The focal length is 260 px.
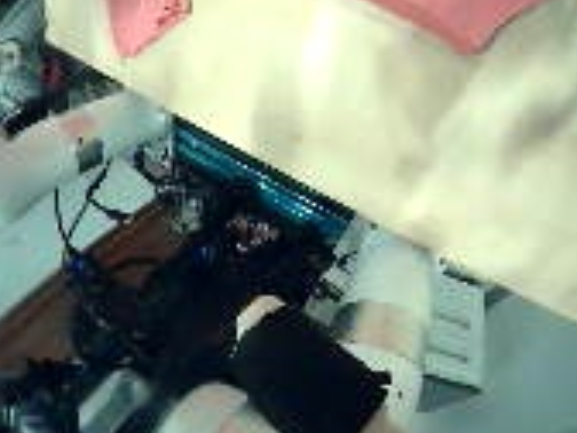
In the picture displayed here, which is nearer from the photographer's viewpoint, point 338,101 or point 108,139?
point 338,101

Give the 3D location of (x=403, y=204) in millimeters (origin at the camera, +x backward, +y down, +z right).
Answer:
(-239, -8, 111)

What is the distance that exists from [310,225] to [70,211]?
172.1 centimetres

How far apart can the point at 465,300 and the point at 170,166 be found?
122.0 cm

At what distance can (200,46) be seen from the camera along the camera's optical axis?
232mm

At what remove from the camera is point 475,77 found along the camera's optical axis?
14.4cm

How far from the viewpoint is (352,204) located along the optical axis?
0.879 feet

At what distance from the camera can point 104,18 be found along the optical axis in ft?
0.884

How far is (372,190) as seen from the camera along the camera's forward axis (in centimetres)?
24.6

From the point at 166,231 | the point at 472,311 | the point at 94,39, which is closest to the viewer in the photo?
the point at 94,39

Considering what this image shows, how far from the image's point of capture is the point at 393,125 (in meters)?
0.198

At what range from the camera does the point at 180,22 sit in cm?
22.4

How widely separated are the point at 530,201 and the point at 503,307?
1104mm

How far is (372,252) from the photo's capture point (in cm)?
27.7

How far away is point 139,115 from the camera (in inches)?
13.63

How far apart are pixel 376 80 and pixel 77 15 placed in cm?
53.9

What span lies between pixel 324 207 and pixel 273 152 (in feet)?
0.371

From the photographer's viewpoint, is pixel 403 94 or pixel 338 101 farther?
pixel 338 101

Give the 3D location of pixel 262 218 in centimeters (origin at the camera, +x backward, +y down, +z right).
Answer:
(-43.6, 0.4, -4.3)

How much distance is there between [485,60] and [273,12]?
7.08 inches

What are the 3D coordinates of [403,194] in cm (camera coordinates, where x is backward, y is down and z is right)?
(-23.3, -1.8, 10.9)

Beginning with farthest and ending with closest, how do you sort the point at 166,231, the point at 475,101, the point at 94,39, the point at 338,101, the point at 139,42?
the point at 166,231 > the point at 94,39 > the point at 139,42 > the point at 338,101 > the point at 475,101

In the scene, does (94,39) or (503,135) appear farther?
(94,39)
